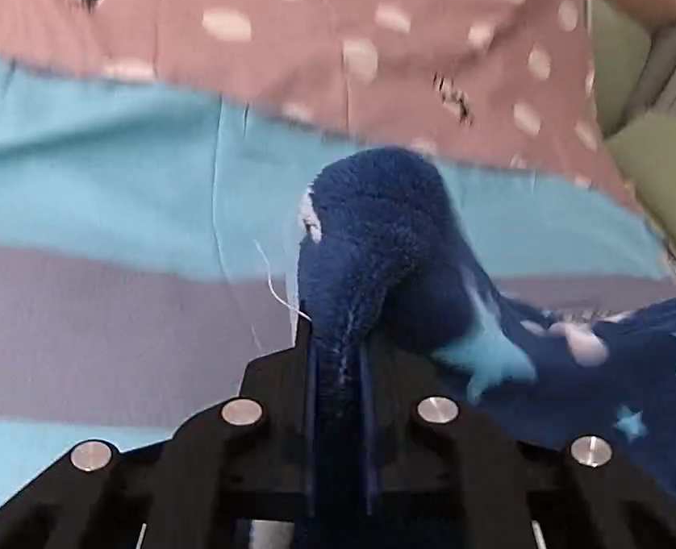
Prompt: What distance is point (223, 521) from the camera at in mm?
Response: approx. 65 mm

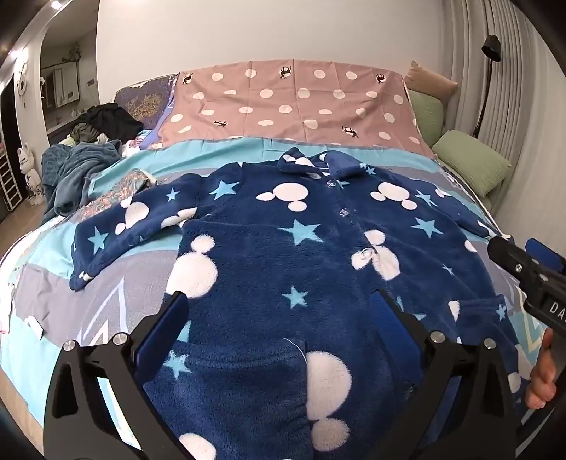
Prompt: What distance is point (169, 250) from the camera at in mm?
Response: approx. 258 mm

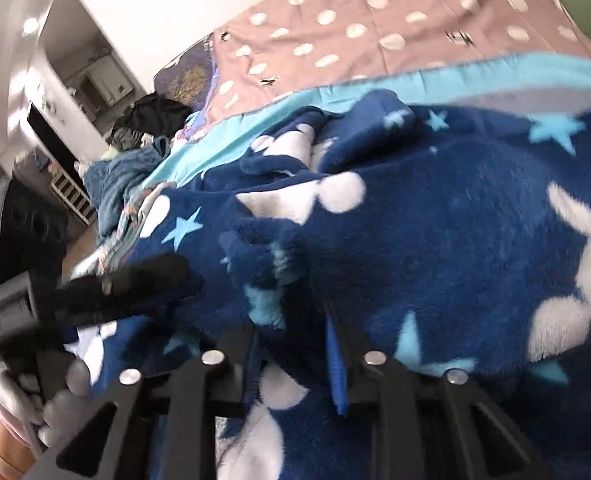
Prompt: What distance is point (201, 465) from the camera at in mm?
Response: approx. 40 mm

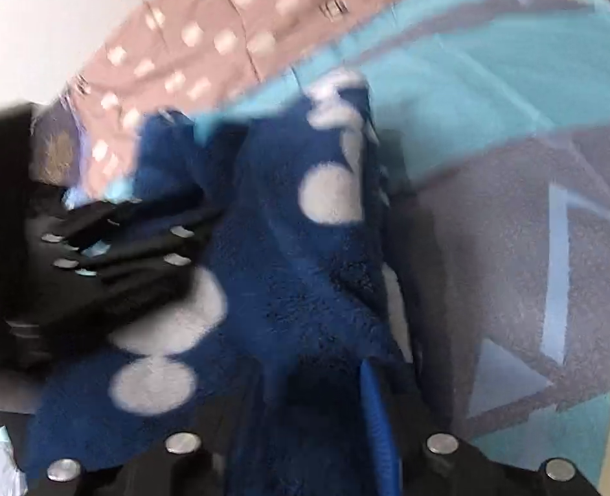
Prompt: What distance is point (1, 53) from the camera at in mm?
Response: approx. 1221 mm

